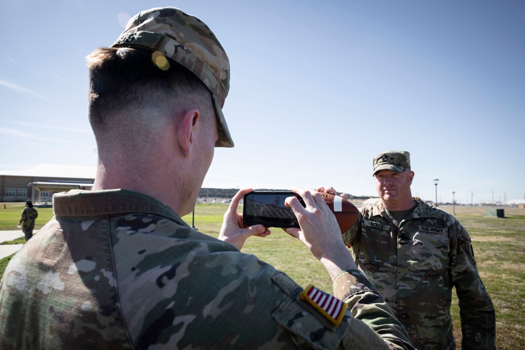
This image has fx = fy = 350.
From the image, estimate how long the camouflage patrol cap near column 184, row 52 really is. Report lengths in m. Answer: Somewhere around 0.247 m.
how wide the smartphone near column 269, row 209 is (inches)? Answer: Looks like 3.1 in.
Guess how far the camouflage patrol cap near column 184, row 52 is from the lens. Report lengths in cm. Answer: About 51.5 cm.
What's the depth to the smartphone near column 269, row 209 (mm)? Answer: 783 mm or so.
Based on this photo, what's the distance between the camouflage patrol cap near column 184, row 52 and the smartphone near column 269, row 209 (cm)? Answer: About 39.3 cm apart.
